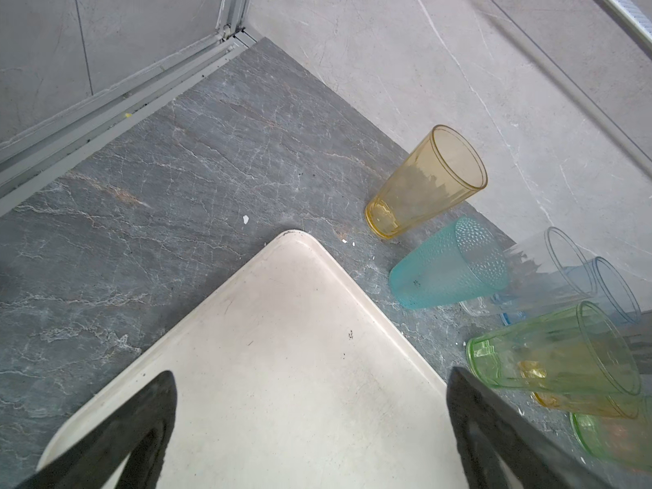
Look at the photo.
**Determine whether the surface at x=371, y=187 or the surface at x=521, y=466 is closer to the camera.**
surface at x=521, y=466

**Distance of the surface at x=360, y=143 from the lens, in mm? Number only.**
468

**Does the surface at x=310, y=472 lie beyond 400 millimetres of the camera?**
No.

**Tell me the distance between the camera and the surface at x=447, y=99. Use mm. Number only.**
476

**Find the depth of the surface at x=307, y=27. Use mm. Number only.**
459

